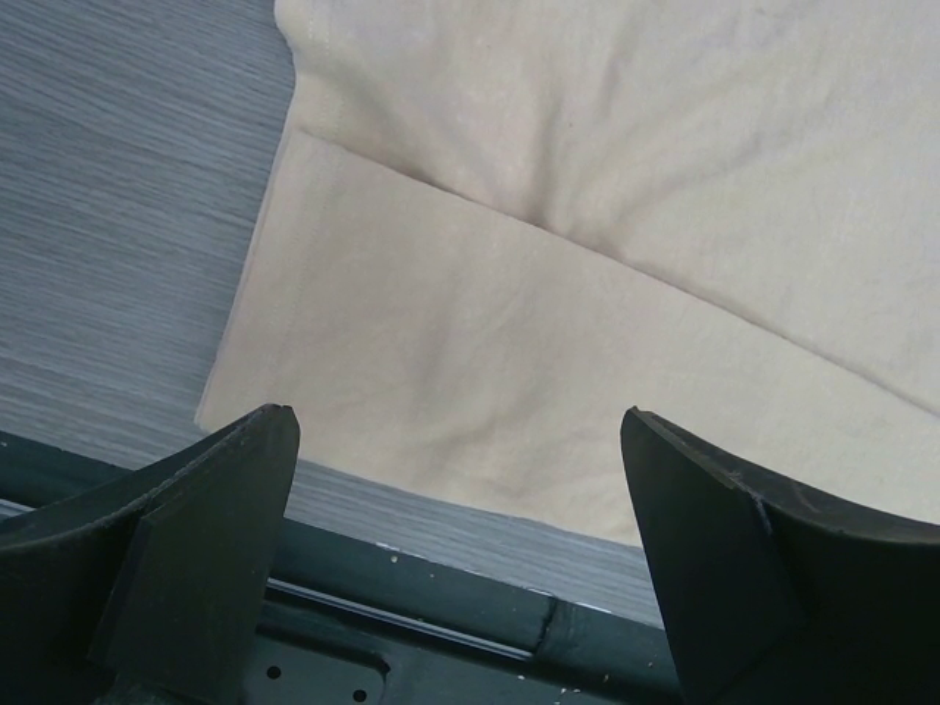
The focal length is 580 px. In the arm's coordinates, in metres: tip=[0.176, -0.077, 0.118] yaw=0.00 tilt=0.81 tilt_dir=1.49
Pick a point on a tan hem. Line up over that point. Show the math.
Tan hem: at (485, 367)
Spot straight below the gripper: (438, 380)
Error right in the image ≈ 0.020 m
Error up in the image ≈ 0.006 m
Image right, in the arm's axes = (cos(yaw), sin(yaw)) = (cos(0.00), sin(0.00)) = (1.000, 0.000)
Image up, in the arm's axes = (-sin(yaw), cos(yaw)) = (0.000, 1.000)
Move = error right × image right + error up × image up = 0.020 × (1.000, 0.000) + 0.006 × (0.000, 1.000) = (0.020, 0.006) m
Goal = tip + move = (0.176, -0.077) + (0.020, 0.006) = (0.196, -0.071) m
Length of the move = √(0.020² + 0.006²) = 0.021 m
Lined up before moving (within 0.02 m)? 0.021 ≥ 0.02, so no
